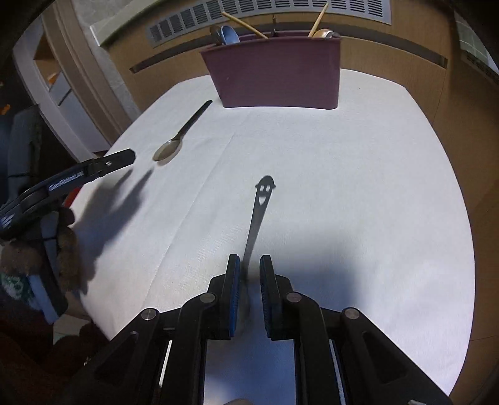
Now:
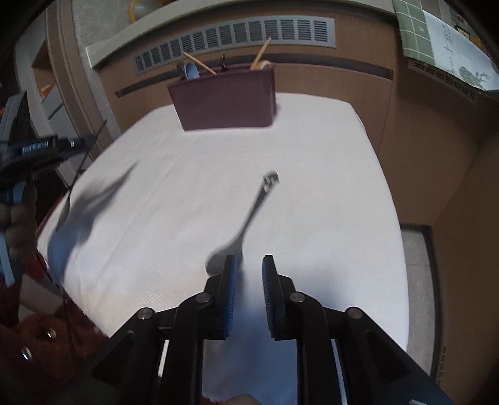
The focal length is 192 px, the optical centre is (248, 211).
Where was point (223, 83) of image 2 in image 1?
[279, 50]
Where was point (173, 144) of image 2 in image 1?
[212, 123]
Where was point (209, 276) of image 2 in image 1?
hidden
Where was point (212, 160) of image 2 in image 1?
[273, 150]
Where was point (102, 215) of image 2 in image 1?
[125, 223]
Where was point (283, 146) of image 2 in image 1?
[358, 136]
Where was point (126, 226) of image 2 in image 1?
[161, 245]
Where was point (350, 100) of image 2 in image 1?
[405, 84]
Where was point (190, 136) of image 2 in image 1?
[233, 114]
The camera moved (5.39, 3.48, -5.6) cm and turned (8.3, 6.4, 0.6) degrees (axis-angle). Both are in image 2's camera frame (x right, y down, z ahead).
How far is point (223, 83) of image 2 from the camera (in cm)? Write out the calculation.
Same point in image 1: (279, 50)
Lens distortion: too large to triangulate
Depth ≈ 25.1 cm
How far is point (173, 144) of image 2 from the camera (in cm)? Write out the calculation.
Same point in image 1: (212, 123)
Lens distortion: too large to triangulate
Depth ≈ 31.7 cm
